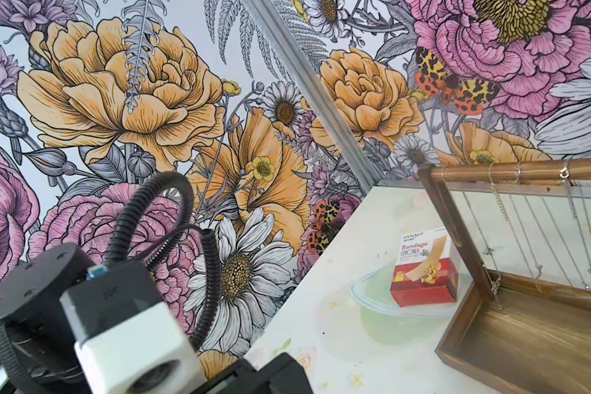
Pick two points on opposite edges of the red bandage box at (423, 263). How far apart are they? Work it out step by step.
Actual span ≈ 12.9 cm
Edge pixels: (420, 232), (427, 303)
Span in pixels = √((427 - 420)² + (303 - 232)²) = 71 px
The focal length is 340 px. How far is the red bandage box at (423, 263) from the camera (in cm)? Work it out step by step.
Depth = focal length · actual span / span in pixels = 340 · 12.9 / 71 = 61.8 cm
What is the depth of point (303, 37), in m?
0.79
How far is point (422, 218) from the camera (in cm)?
75.1
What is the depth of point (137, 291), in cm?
13.3
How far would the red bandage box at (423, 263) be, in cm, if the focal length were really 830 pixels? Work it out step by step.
Depth = focal length · actual span / span in pixels = 830 · 12.9 / 71 = 150.8 cm
